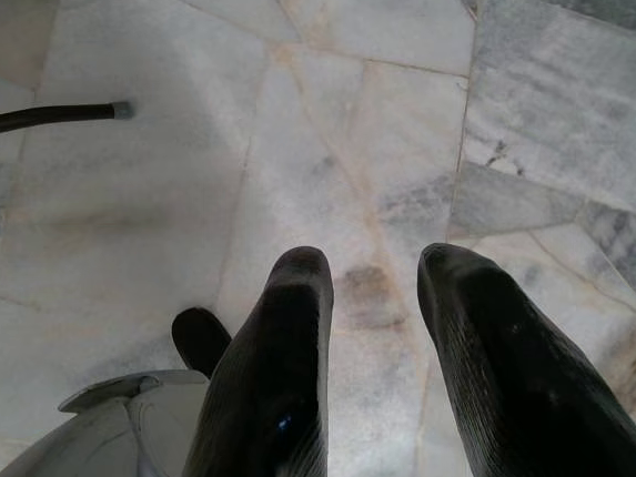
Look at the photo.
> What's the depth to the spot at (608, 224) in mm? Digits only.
691
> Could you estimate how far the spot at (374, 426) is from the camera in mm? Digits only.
656
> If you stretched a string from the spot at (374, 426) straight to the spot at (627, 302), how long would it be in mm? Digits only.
442
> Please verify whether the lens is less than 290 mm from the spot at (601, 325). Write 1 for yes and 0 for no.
0
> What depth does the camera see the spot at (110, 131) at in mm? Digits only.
674
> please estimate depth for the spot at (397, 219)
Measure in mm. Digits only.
680
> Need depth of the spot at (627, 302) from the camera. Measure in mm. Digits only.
689
